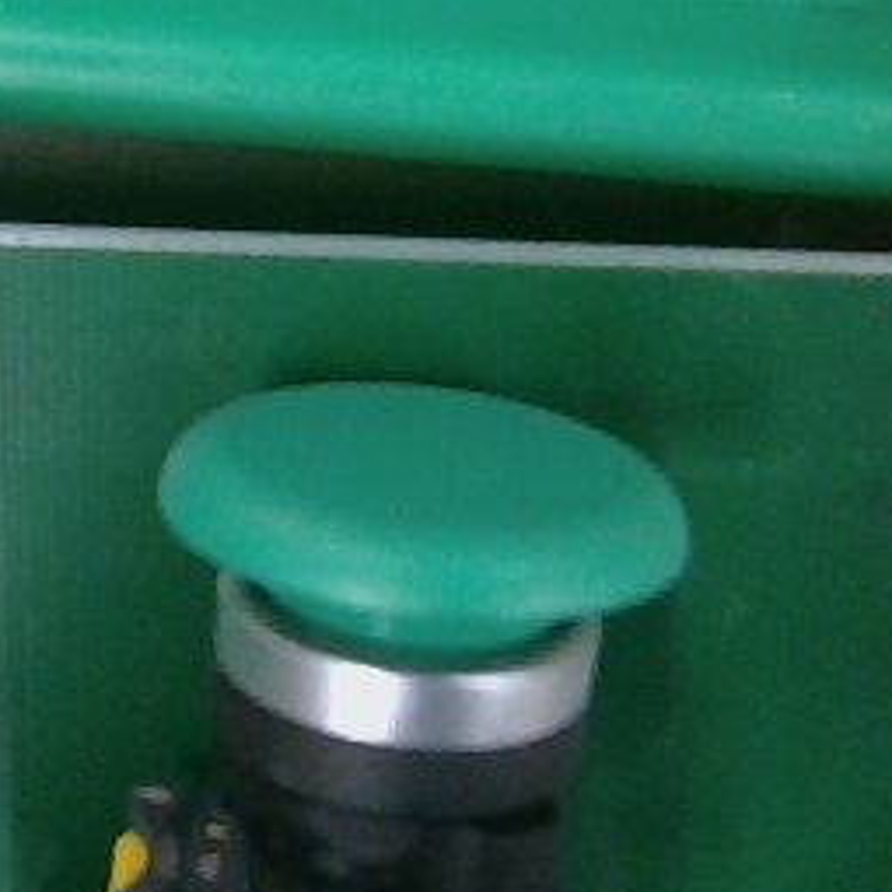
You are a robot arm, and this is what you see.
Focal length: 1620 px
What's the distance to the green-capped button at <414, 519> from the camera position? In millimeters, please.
118 mm.
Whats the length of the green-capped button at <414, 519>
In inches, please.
1.5 in.
